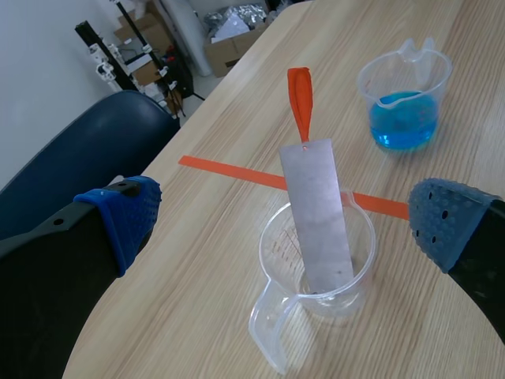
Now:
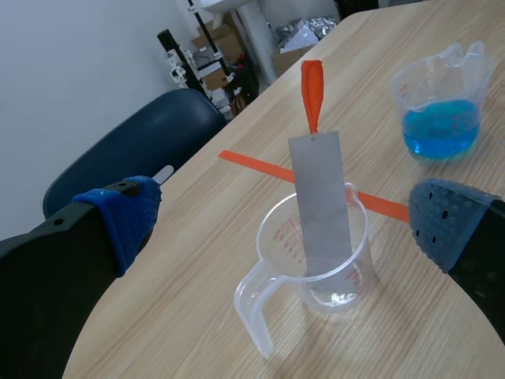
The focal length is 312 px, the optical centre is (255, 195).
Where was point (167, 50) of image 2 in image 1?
[89, 45]
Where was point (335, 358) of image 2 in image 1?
[350, 360]
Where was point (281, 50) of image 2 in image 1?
[212, 40]
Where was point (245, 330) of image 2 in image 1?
[252, 347]
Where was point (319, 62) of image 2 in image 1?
[307, 70]
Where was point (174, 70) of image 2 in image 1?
[100, 67]
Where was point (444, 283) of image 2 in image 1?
[435, 272]
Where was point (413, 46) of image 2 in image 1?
[358, 37]
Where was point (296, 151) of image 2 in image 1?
[288, 161]
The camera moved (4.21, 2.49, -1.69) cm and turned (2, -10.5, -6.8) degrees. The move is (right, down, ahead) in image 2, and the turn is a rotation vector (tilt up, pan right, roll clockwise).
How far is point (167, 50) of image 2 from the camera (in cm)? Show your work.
In image 1: (89, 45)
Lens distortion: small
With the camera's turn undone = (89, 45) rotated by (-2, 10.5, 6.8) degrees = (175, 54)
Disparity in x = 175 - 167 = 8 px, too small to triangulate
Depth by eye ≈ 172.9 cm
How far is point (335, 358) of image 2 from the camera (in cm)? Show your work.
In image 1: (350, 360)
Lens distortion: small
With the camera's turn undone = (350, 360) rotated by (-2, 10.5, 6.8) degrees = (396, 402)
Disparity in x = 396 - 335 = 61 px
Pixels from centre = 396 - 255 = 141 px
Depth = (focal length * move right - pixels from centre * move ahead) / disparity = (312 * 4.21 - 141 * (-1.69)) / 61 = (1313.52 - (-238.29)) / 61 = 1551.81 / 61 = 25.4 cm
